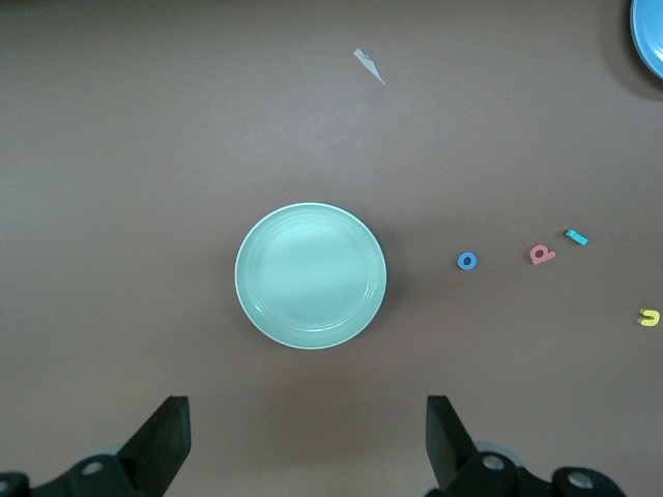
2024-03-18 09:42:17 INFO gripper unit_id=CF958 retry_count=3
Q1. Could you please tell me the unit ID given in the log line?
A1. CF958

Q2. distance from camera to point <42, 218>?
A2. 53 cm

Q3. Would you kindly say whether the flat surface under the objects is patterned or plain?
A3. Plain, with no obvious pattern

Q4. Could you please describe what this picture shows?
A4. A mint-green plate sits on a plain grey-brown surface with a few small colourful letter-like pieces to its right, part of a blue plate in the top right corner, and dark gripper fingers at the bottom.

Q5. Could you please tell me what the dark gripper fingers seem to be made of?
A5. They seem to be made of hard black plastic.

